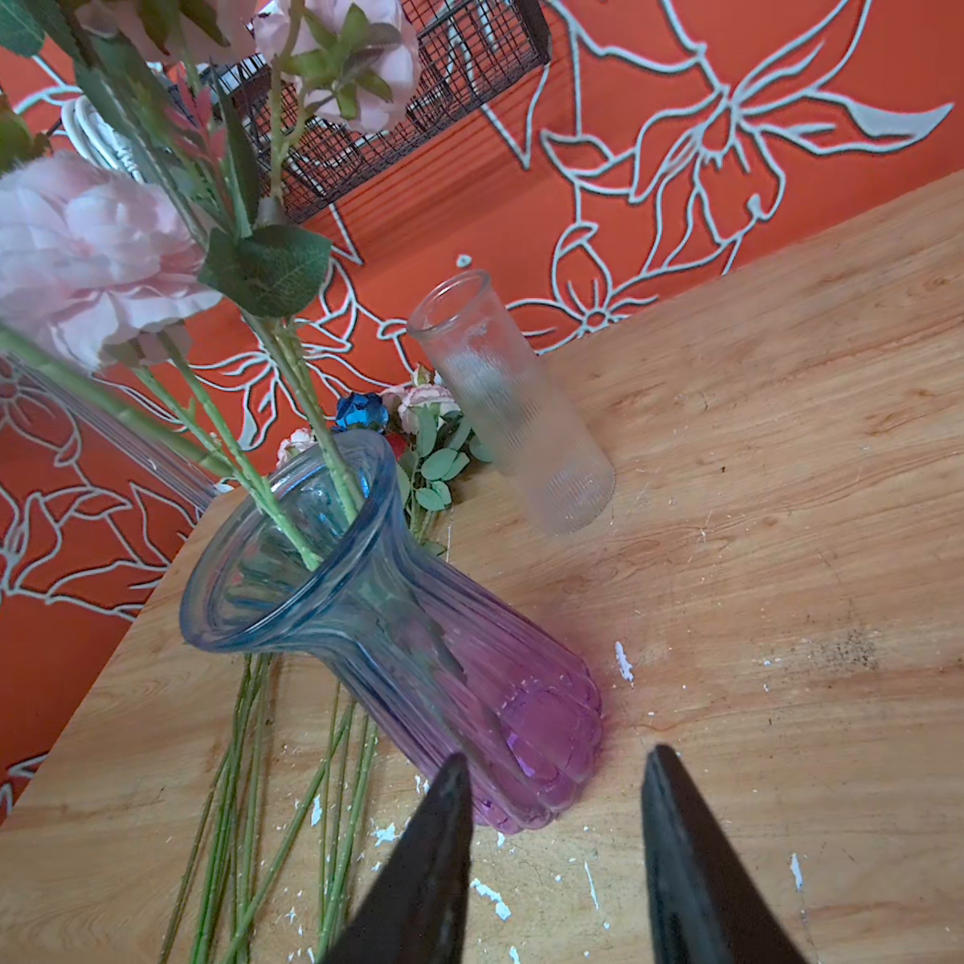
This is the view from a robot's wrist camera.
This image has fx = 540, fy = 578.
left-right and up-down from the gripper axis to the stem at pixel (35, 359) (cm; use signs: + is right and down): [-17.2, -3.6]
the vase at pixel (459, 674) left-right relation to gripper: left
forward distance from the gripper tips along the tool axis to the stem at pixel (35, 359) (cm): 11.5
